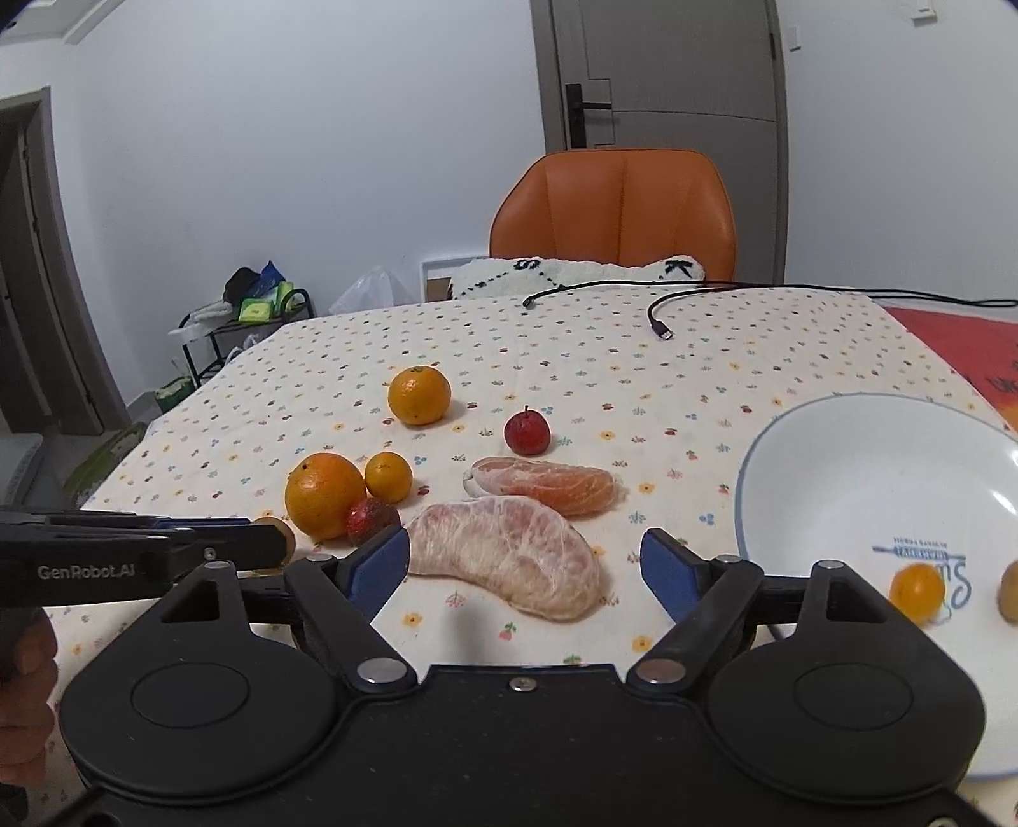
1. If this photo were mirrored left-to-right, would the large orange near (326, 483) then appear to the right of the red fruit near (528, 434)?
yes
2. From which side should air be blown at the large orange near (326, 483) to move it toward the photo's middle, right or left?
left
